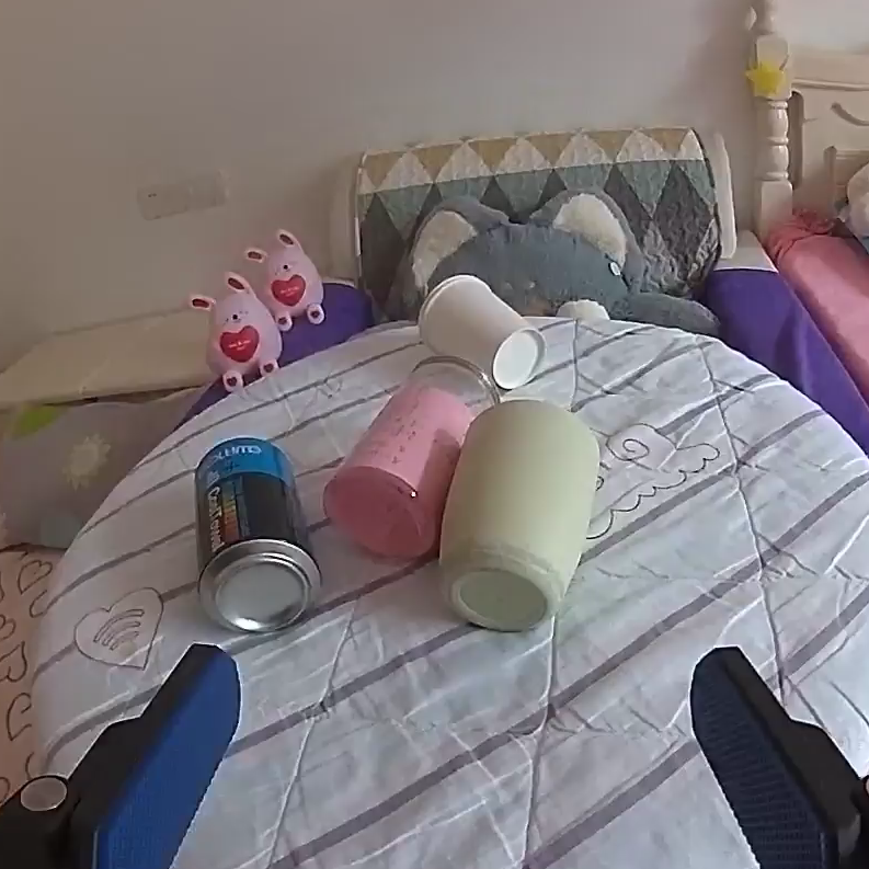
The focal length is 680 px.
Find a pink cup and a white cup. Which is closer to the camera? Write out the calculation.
Pink cup: at (388, 492), depth ≈ 35.5 cm
White cup: at (461, 319), depth ≈ 52.6 cm
Compare the depths: 35.5 < 52.6
Closer: pink cup
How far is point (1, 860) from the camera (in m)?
0.056
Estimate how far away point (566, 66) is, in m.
1.125
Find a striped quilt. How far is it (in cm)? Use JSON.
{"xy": [461, 862], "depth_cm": 23.1}
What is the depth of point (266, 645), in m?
0.340
